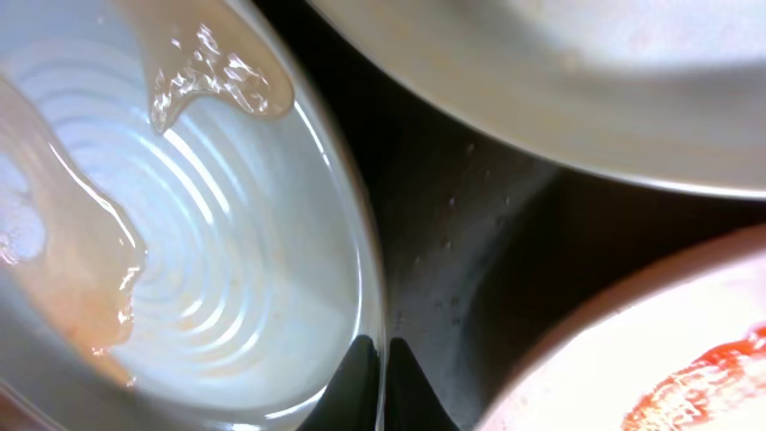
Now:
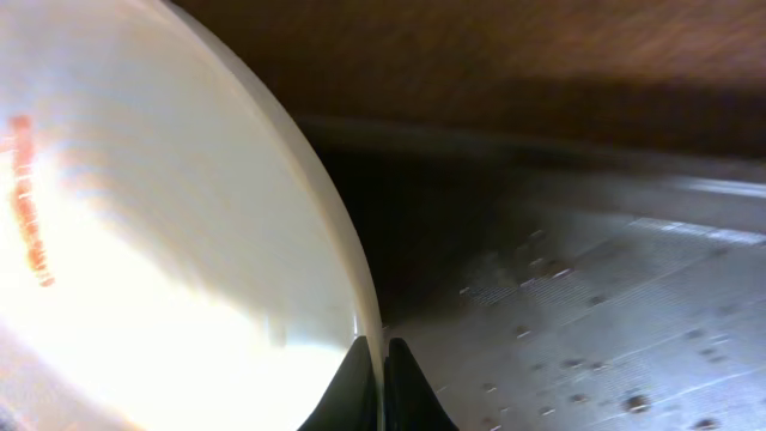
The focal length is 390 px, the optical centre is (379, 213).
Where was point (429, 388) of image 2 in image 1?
on the gripper
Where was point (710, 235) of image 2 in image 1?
out of view
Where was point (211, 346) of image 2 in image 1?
out of view
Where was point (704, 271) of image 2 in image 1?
out of view
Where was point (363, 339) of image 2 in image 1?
on the gripper
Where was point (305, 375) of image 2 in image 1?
out of view
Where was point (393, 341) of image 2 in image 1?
on the gripper
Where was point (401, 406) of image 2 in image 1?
on the gripper
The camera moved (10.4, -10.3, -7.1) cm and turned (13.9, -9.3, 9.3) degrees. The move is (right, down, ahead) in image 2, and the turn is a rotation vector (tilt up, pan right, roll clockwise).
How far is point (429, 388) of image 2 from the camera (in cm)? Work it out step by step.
Same point in image 1: it moves with the camera, so can't triangulate
Estimated depth ≈ 6.7 cm
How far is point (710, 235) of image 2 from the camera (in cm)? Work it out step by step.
Same point in image 1: out of view, so can't triangulate
Estimated depth ≈ 8.0 cm
